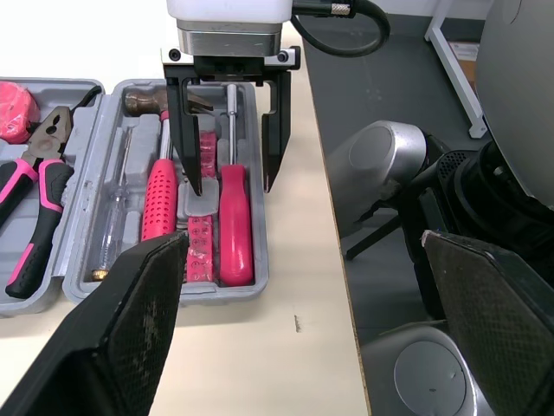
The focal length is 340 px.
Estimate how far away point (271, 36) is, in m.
0.132
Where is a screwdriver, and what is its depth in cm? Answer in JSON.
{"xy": [160, 203], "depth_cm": 22.8}
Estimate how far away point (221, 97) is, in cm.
30.0
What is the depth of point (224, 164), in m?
0.252
